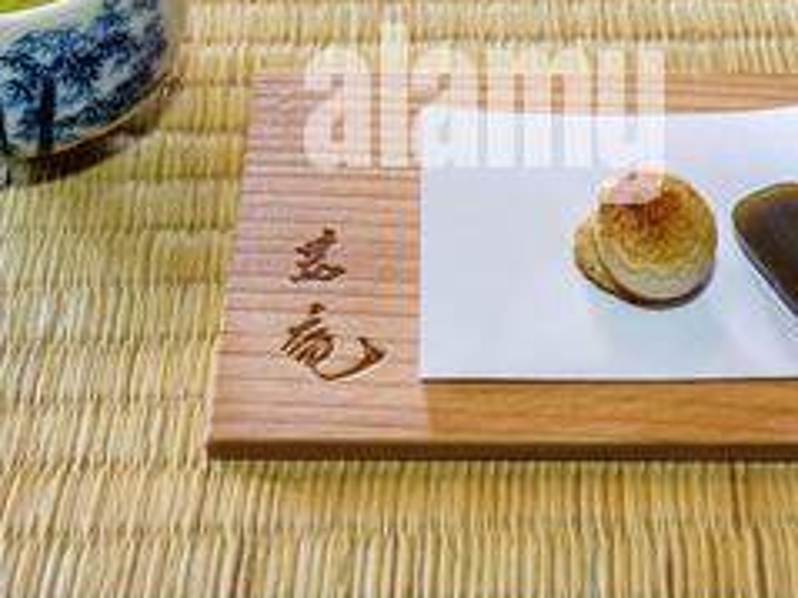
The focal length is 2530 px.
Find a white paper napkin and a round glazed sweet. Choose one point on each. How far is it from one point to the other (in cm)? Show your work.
White paper napkin: at (736, 319), depth: about 59.4 cm
Round glazed sweet: at (652, 238), depth: about 59.1 cm
Gap in the image plane: about 2.7 cm
Depth gap = 59.4 - 59.1 = 0.3 cm
Total distance = sqrt(gap in the image plane^2 + depth gap^2) = sqrt(2.7^2 + 0.3^2) = 2.7 cm
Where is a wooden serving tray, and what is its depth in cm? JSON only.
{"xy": [382, 409], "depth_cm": 58.1}
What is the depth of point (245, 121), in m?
0.666
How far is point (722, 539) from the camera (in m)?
0.571
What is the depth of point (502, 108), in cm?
65.4
